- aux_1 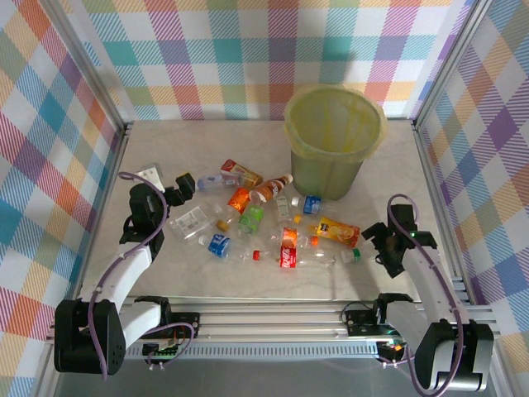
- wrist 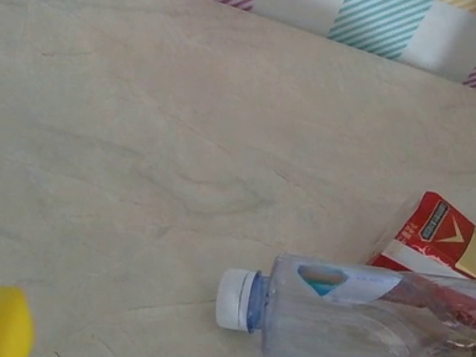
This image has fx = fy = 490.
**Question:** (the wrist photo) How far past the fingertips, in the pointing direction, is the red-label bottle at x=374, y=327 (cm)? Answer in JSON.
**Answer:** {"estimate_cm": 10.2}

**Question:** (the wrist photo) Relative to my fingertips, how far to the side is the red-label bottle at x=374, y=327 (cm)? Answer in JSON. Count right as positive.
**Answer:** {"right_cm": 5.2}

